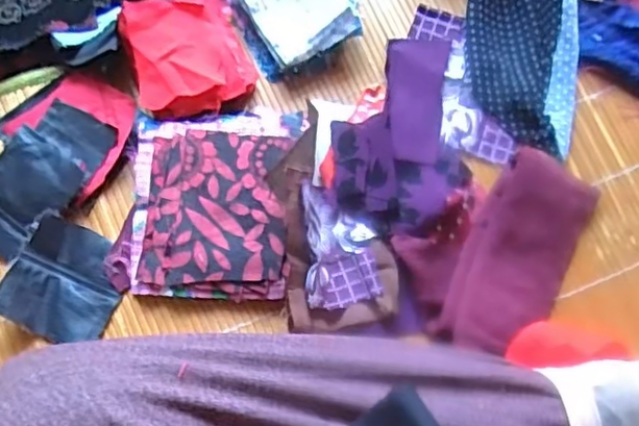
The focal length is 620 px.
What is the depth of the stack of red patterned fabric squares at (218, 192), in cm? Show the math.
Opposite edges: (106, 262), (284, 262)
True size ~ 11.9 cm
Size in the image = 284 - 106 = 178 px
Distance from the camera = focal length * true size / size in the image = 620 * 11.9 / 178 = 41.4 cm
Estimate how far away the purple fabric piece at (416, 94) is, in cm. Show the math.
Opposite edges: (419, 40), (408, 161)
True size ~ 8.7 cm
Size in the image = sqrt((419 - 408)**2 + (161 - 40)**2) = 121 px
Distance from the camera = focal length * true size / size in the image = 620 * 8.7 / 121 = 44.6 cm
